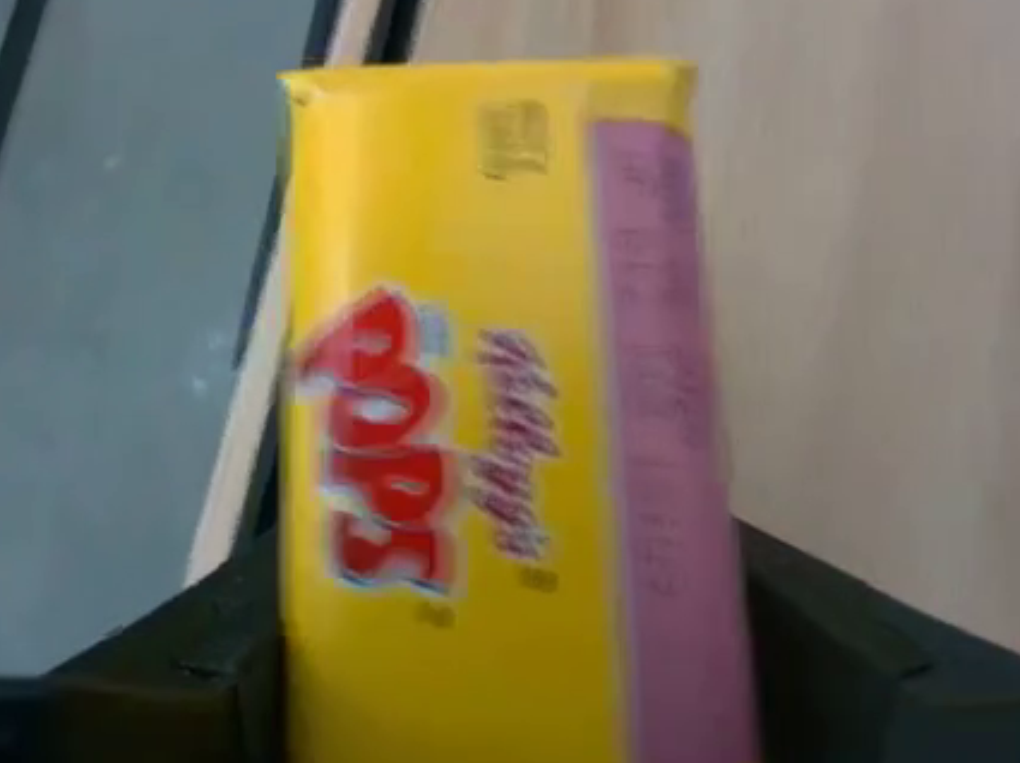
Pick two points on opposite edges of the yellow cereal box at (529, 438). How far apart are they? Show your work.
Actual span ≈ 4.1 cm
Edge pixels: (282, 446), (718, 432)
Span in the image = sqrt((718 - 282)^2 + (446 - 432)^2) = 436 px
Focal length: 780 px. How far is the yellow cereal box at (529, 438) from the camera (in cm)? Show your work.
Distance = focal length * actual span / span in the image = 780 * 4.1 / 436 = 7.3 cm
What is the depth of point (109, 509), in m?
1.319
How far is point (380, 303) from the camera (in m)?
0.073
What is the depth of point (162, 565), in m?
1.280
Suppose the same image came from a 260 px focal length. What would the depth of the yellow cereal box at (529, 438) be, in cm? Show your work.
Distance = focal length * actual span / span in the image = 260 * 4.1 / 436 = 2.4 cm
